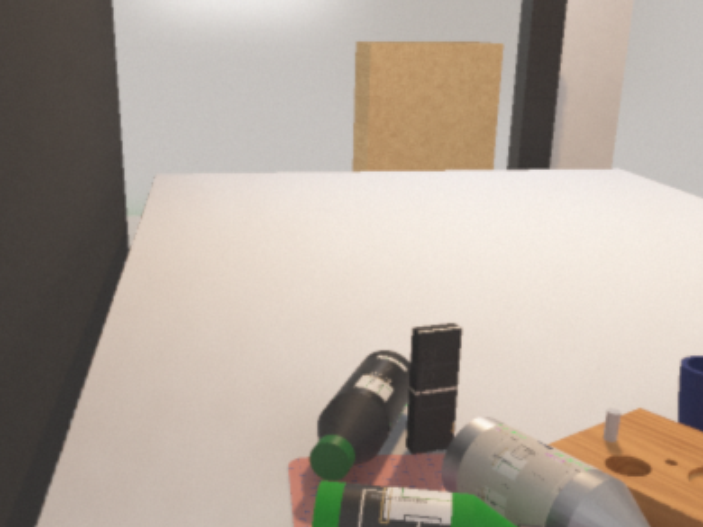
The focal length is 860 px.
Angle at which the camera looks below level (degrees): 15
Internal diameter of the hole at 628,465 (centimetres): 3.0
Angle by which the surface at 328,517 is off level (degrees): 41
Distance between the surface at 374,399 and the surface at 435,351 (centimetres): 5.9
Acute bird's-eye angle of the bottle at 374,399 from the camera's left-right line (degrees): 73
